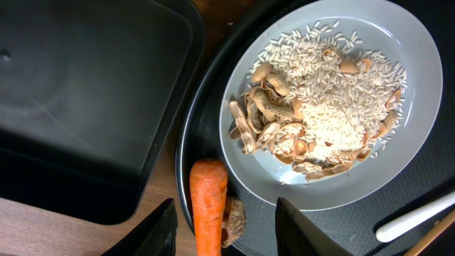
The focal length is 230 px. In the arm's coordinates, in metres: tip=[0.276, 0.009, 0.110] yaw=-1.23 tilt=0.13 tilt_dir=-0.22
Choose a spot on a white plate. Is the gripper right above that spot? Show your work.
White plate: pixel (392, 32)
Where the gripper would land: (218, 128)
Gap right in the picture ~ 0.137 m
Gap up in the picture ~ 0.076 m
Picture right, in the arm's axes = (cos(yaw), sin(yaw)) = (cos(-1.23), sin(-1.23)) = (0.334, -0.942)
Picture up, in the arm's axes = (-sin(yaw), cos(yaw)) = (0.942, 0.334)
Move = gap right * picture right + gap up * picture up = 0.137 * (0.334, -0.942) + 0.076 * (0.942, 0.334) = (0.117, -0.104) m
Target = tip + move = (0.276, 0.009) + (0.117, -0.104) = (0.393, -0.095) m
Length of the move = sqrt(0.117**2 + (-0.104)**2) = 0.157 m
Lined up (within 0.02 m)? 0.157 >= 0.02, so no
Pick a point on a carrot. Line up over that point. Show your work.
Carrot: pixel (209, 173)
Where the gripper would land: (218, 128)
Gap right in the picture ~ -0.009 m
Gap up in the picture ~ -0.037 m
Picture right, in the arm's axes = (cos(yaw), sin(yaw)) = (cos(-1.23), sin(-1.23)) = (0.334, -0.942)
Picture up, in the arm's axes = (-sin(yaw), cos(yaw)) = (0.942, 0.334)
Move = gap right * picture right + gap up * picture up = -0.009 * (0.334, -0.942) + (-0.037) * (0.942, 0.334) = (-0.038, -0.004) m
Target = tip + move = (0.276, 0.009) + (-0.038, -0.004) = (0.238, 0.005) m
Length of the move = sqrt((-0.038)**2 + (-0.004)**2) = 0.038 m
Already lined up (within 0.02 m)? 0.038 >= 0.02, so no
